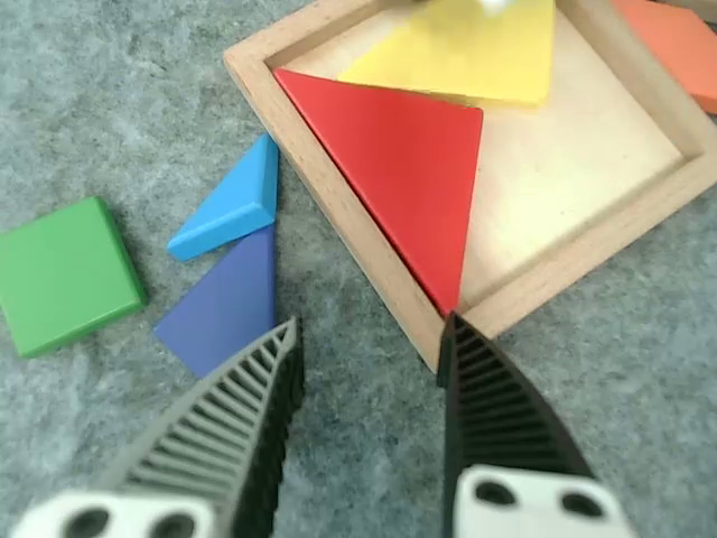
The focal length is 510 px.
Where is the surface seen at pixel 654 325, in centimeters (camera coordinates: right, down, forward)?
(9.9, 2.0, 16.4)

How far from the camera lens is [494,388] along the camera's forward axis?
0.360 feet

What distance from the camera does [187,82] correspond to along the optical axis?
6.66 inches

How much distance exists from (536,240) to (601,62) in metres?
0.073

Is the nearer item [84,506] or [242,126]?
[84,506]

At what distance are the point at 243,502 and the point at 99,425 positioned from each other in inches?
3.52

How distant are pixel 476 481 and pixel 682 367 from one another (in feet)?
0.390

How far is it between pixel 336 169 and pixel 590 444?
116 millimetres

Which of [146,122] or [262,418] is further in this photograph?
[146,122]

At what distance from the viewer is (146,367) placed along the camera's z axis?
0.494 feet

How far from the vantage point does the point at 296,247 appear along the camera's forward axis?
16.0cm

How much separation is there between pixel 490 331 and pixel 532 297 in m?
0.017

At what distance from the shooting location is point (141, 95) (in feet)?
0.549

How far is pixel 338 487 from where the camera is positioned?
0.151 meters

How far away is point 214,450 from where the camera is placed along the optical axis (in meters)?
0.088

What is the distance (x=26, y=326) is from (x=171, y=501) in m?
0.095

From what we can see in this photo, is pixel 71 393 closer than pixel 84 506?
No

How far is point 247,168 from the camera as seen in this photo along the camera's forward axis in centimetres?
15.8

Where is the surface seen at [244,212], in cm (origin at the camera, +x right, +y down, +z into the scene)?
(-2.9, -1.5, 14.7)

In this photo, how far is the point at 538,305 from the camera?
6.22 inches

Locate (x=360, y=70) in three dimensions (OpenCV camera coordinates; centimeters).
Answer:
(0.5, -6.6, 17.5)
